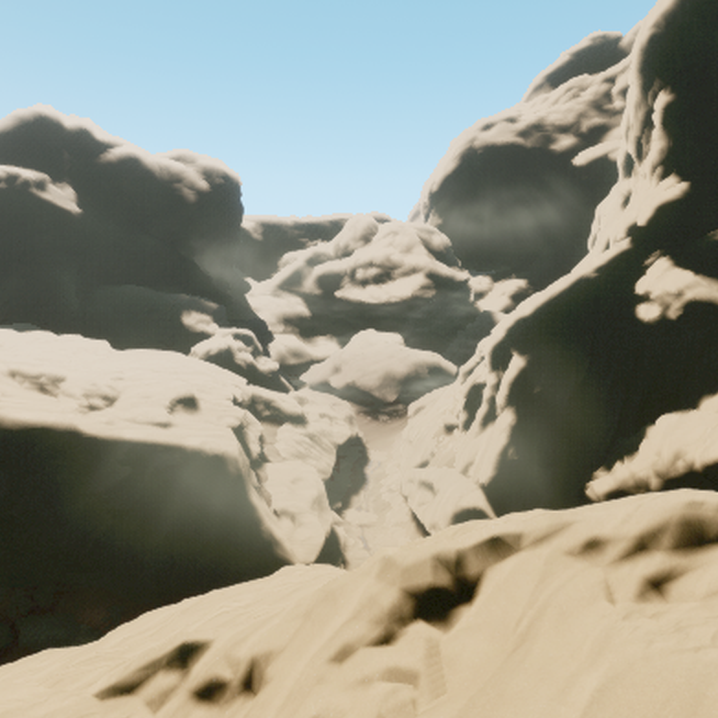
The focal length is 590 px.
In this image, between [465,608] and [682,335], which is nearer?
[465,608]

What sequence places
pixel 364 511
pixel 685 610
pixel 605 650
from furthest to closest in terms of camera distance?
pixel 364 511 → pixel 685 610 → pixel 605 650

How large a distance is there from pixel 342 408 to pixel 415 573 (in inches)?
1999

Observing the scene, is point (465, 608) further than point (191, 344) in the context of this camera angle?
No

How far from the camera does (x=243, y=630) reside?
10.5m

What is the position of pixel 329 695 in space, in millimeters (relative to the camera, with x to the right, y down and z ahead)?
(-395, 4667, 8073)

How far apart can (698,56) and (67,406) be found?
4263 centimetres

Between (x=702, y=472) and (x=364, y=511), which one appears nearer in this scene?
(x=702, y=472)

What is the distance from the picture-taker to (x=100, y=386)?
1508 inches

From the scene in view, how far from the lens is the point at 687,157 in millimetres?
35839

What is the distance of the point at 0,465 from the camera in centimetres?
3196

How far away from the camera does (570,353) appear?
35060 millimetres

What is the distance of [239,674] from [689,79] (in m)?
39.4

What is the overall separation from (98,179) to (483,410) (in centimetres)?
6174

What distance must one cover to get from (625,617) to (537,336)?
30.6m

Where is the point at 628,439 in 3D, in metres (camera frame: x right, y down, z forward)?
(14.46, 4.35, 30.82)

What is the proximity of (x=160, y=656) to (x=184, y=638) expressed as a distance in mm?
554

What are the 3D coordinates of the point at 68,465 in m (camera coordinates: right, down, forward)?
(-16.20, 6.02, 33.41)

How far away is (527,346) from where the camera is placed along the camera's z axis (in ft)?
122

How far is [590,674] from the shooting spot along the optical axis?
7.05 m

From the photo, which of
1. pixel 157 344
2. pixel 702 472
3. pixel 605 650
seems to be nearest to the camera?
pixel 605 650

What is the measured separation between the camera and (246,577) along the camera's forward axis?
32885mm

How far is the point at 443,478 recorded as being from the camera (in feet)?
134
